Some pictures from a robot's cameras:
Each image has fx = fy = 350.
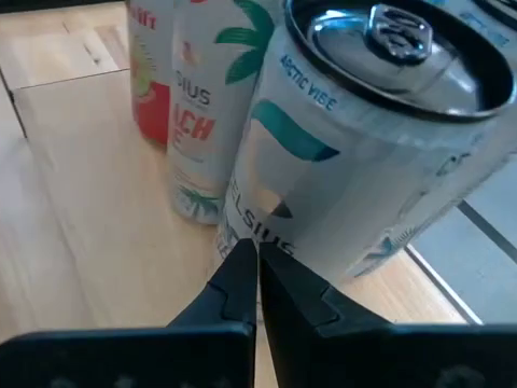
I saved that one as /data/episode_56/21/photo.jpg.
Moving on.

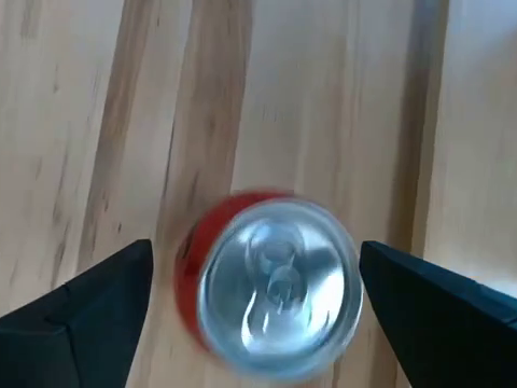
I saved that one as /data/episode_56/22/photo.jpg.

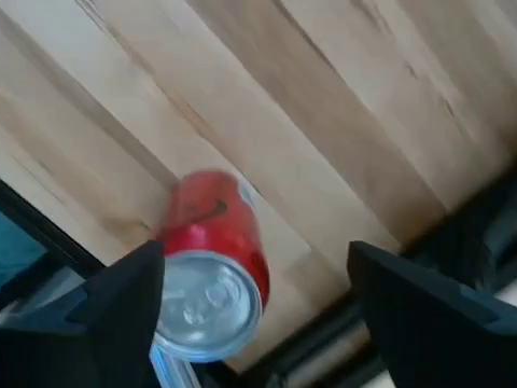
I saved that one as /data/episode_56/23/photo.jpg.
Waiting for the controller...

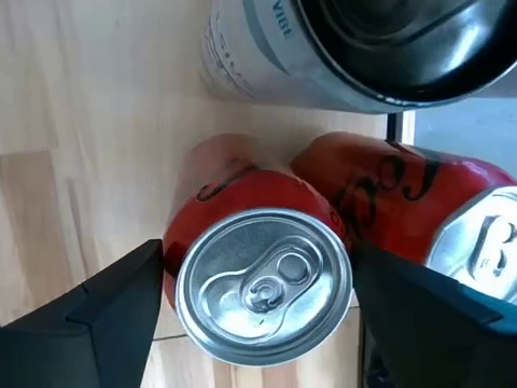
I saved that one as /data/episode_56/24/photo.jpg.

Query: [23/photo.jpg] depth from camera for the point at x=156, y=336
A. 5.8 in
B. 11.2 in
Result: A
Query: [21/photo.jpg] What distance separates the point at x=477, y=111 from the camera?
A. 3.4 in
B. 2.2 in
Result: A
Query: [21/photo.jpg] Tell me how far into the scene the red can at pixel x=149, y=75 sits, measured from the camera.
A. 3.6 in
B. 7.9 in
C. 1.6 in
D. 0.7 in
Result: B
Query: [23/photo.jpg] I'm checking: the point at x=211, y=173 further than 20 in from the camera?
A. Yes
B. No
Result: B
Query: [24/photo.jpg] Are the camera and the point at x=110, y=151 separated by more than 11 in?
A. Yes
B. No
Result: B
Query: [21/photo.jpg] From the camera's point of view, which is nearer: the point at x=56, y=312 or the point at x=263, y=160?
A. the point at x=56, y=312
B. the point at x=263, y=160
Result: B
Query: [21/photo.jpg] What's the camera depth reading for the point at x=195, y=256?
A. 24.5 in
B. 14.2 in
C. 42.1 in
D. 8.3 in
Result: D
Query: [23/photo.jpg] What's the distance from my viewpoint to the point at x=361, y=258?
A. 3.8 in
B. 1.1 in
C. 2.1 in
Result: A
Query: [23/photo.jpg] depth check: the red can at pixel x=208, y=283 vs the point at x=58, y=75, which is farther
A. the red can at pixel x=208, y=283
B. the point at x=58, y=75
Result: B
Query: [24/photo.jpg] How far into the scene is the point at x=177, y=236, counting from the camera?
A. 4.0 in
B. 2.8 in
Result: A
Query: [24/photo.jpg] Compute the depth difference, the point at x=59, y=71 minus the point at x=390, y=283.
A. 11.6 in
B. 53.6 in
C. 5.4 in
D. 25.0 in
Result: C
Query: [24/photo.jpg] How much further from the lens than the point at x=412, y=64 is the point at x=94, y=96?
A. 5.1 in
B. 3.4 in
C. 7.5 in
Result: A
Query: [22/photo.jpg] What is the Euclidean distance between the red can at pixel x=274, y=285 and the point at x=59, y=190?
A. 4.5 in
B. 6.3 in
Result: B
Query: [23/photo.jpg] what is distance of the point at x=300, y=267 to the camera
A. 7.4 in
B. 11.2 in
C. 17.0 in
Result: B
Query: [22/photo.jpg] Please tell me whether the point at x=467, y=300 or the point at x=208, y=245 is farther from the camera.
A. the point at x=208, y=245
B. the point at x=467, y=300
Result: A
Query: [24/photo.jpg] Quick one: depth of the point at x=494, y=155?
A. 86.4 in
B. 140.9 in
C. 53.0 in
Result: C
